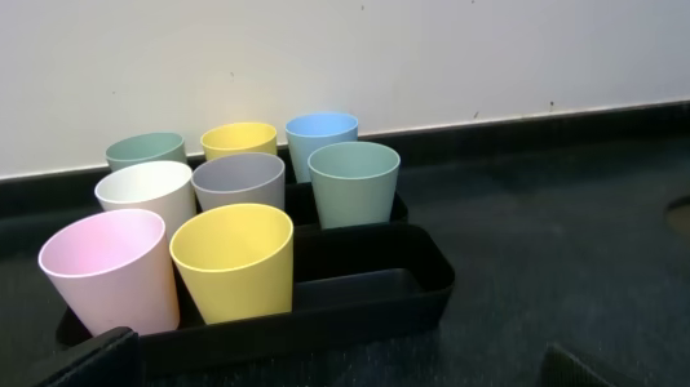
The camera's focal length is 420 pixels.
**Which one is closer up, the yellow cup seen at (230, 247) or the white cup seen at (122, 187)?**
yellow cup

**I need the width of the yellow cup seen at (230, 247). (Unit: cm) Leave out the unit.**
6.4

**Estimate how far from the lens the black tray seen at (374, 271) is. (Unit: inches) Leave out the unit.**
13.8

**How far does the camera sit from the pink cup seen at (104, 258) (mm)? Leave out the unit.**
282

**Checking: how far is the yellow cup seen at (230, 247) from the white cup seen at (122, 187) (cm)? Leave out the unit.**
13.0

